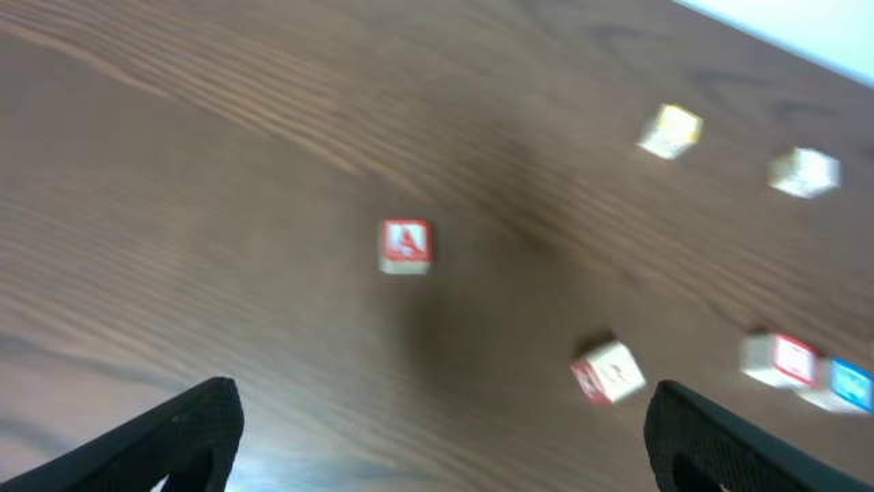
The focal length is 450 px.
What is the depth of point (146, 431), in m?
0.07
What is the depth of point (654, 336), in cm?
34.4
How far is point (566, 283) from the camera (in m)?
0.34
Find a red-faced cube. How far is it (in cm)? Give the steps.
Position in the image: (404, 234)
Edge pixels: (380, 247), (430, 247)
Apparent size = 430 - 380 = 50 px
Physical size ≈ 3.4 cm
Depth = focal length · physical size / apparent size = 450 · 3.4 / 50 = 30.6 cm
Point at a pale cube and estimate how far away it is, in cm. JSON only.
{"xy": [806, 171], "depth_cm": 39.3}
